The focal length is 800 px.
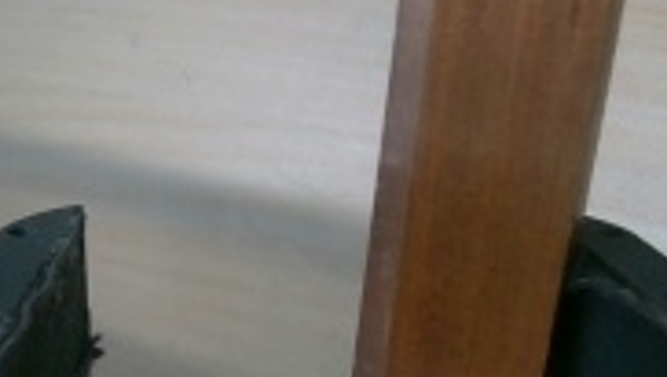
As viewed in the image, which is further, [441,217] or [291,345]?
[291,345]

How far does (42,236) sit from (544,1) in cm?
5.9

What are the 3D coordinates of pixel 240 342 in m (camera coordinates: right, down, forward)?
(-0.023, 0.038, 0.193)

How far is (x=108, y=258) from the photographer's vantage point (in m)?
0.215

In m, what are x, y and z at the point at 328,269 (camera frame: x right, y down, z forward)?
(-0.002, 0.020, 0.196)

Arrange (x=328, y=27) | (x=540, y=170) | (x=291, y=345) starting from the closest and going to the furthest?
(x=540, y=170) → (x=291, y=345) → (x=328, y=27)

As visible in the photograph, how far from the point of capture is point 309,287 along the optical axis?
195mm

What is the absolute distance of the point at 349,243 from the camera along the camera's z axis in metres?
0.198

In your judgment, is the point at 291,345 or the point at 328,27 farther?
the point at 328,27

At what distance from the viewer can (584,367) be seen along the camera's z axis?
84 millimetres

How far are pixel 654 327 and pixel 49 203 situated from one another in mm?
192

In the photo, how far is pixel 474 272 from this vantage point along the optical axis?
84mm

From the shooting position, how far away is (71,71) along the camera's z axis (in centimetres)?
25.3

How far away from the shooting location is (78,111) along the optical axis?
0.244 meters

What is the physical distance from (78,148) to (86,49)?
1.52 inches

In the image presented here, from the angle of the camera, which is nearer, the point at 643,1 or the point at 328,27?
the point at 643,1

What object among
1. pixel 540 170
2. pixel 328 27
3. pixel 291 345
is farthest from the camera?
pixel 328 27

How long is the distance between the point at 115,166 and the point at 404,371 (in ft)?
0.528

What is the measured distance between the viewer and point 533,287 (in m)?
0.083

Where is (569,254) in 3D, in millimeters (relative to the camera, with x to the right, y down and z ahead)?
(23, 7, 84)

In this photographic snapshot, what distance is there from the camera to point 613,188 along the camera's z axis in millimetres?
187
